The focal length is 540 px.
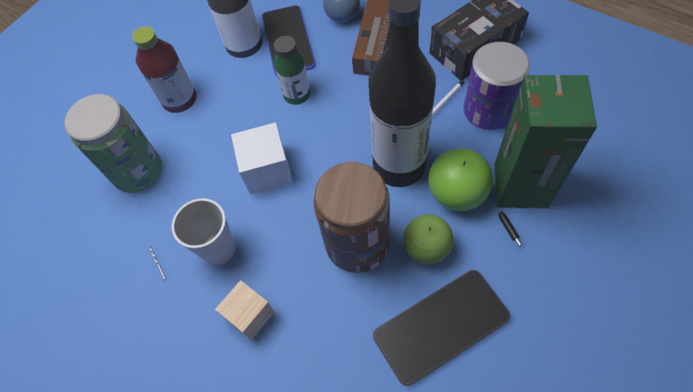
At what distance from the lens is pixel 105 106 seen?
2.229 ft

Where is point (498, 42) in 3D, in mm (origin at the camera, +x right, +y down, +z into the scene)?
(202, -204, 722)

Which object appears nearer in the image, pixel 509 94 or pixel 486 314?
pixel 486 314

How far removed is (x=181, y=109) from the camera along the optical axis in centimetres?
83.8

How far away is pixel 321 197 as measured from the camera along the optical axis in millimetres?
590

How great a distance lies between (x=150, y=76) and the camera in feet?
2.518

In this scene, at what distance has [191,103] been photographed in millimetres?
844

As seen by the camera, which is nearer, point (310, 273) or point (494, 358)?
point (494, 358)

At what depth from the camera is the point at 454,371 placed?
64.1 cm

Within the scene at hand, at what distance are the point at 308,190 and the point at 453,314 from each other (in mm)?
261

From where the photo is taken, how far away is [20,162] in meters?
0.822

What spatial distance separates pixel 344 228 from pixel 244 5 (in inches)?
16.41

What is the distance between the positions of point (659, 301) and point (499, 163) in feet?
0.836

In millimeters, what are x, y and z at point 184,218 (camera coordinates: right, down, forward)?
(-203, 28, 677)

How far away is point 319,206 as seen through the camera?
1.921ft

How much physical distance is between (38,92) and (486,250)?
747mm

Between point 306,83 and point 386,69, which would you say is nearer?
point 386,69

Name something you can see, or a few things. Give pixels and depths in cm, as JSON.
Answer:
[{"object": "cube", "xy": [245, 309], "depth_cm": 64.6}, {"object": "block", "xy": [261, 158], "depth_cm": 72.0}, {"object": "plug", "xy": [509, 228], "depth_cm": 70.8}, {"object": "jar", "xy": [353, 216], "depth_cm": 57.7}]
